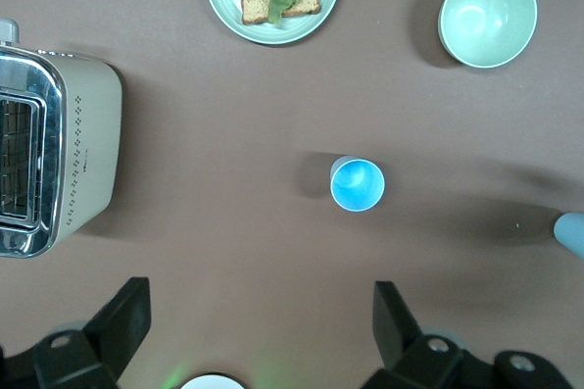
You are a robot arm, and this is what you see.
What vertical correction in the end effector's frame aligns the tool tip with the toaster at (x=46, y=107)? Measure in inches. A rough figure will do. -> up: 4 inches
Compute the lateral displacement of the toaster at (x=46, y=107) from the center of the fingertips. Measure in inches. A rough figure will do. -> left: 10 inches
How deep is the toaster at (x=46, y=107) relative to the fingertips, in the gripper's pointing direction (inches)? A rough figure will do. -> 11 inches
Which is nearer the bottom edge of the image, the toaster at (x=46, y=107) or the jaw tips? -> the jaw tips
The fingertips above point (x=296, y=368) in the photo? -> yes
